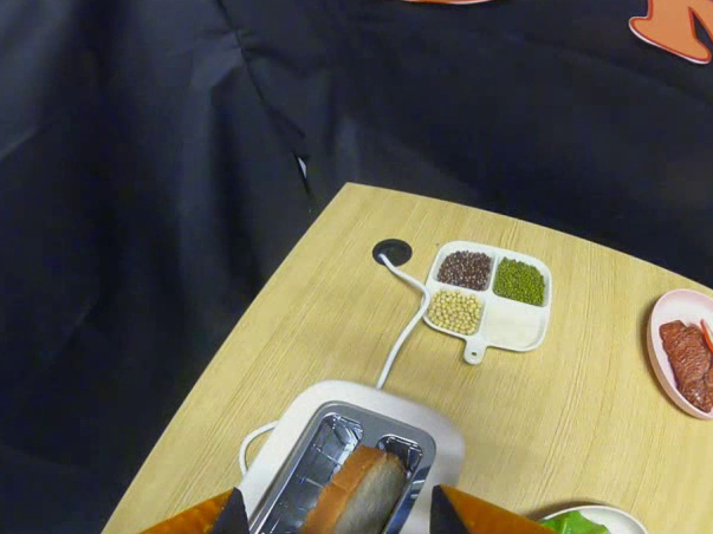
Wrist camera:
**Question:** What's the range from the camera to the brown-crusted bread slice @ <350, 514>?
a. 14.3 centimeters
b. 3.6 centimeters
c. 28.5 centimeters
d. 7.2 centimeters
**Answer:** a

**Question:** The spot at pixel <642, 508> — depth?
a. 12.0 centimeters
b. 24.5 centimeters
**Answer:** b

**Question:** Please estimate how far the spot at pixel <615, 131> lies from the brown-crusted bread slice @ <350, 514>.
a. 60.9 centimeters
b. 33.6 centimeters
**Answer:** a

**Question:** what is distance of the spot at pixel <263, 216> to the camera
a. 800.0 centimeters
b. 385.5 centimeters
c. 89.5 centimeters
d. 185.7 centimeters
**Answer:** c

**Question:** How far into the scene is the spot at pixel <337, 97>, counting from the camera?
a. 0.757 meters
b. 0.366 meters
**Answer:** a

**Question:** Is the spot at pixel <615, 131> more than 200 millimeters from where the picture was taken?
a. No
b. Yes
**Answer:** b

